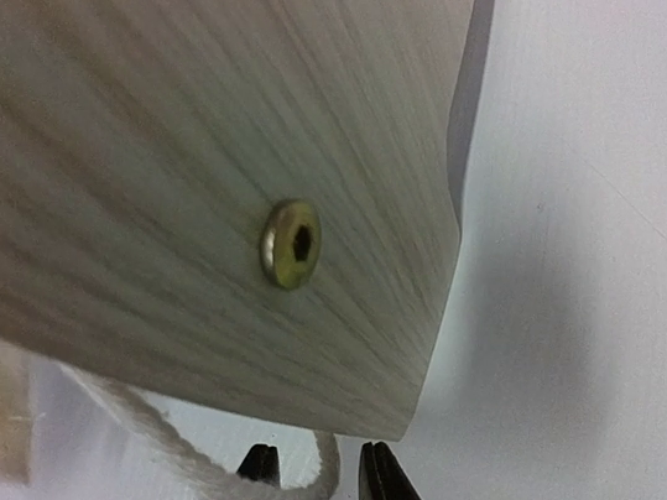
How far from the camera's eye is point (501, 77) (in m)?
0.18

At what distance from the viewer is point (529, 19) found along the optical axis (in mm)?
194

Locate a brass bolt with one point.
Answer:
(291, 245)

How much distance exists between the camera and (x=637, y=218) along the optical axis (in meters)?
0.13

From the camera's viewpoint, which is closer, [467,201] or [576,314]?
[576,314]

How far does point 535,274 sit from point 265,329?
0.11m

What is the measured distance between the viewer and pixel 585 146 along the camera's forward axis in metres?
0.15

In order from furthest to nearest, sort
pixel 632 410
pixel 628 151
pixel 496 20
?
pixel 496 20 → pixel 628 151 → pixel 632 410

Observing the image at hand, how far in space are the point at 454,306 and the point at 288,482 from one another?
0.277 ft

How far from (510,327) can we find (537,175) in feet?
0.21

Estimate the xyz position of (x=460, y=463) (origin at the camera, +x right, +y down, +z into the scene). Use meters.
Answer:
(0.041, 0.068, 0.119)

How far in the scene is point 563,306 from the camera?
131mm

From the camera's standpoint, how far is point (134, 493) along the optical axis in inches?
5.72

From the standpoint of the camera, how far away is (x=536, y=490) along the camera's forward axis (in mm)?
108

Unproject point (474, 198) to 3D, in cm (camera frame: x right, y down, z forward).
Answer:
(5.5, -2.0, 15.9)

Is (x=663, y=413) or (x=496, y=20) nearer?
(x=663, y=413)

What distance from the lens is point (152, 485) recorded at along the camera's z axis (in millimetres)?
145

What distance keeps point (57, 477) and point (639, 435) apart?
24.5cm
